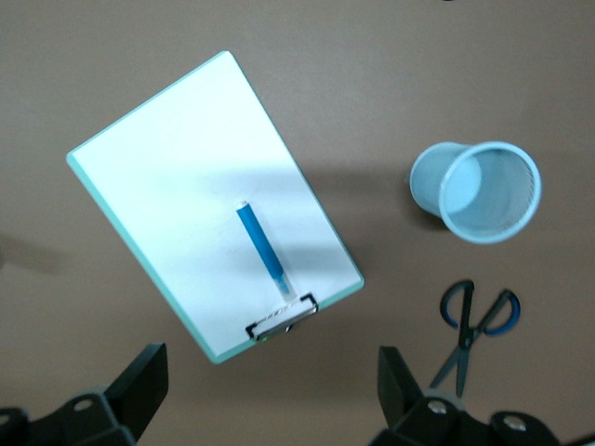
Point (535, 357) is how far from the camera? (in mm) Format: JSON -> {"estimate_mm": 463}
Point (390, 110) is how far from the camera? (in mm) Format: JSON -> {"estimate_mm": 395}
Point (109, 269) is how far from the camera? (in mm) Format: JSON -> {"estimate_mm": 439}
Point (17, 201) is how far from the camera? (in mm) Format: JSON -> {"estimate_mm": 420}
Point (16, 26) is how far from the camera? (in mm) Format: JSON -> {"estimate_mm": 378}
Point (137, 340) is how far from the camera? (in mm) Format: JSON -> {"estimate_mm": 460}
